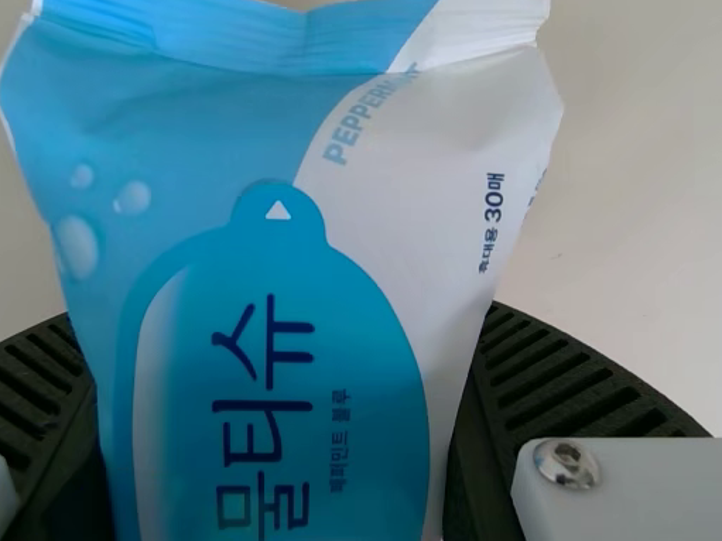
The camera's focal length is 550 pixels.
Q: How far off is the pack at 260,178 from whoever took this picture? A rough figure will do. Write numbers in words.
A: Seventy-three millimetres
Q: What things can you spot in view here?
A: A blue and white packet, two black ribbed gripper parts, pale grey mounting pieces, a shiny screw and a plain pale surface.
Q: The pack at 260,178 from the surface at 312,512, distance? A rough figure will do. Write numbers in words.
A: Fifty millimetres
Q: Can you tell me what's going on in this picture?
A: A blue and white packet with Korean lettering is held up close to the camera between dark, ribbed gripper fingers, with a plain pale surface behind it.
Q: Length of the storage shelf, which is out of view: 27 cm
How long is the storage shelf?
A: The storage shelf is 27 cm long.
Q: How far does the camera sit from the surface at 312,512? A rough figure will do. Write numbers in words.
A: Eighty-three millimetres
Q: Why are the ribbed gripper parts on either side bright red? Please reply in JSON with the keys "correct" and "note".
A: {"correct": false, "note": "The ribbed gripper parts are black, not red."}
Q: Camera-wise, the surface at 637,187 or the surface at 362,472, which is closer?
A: The surface at 362,472
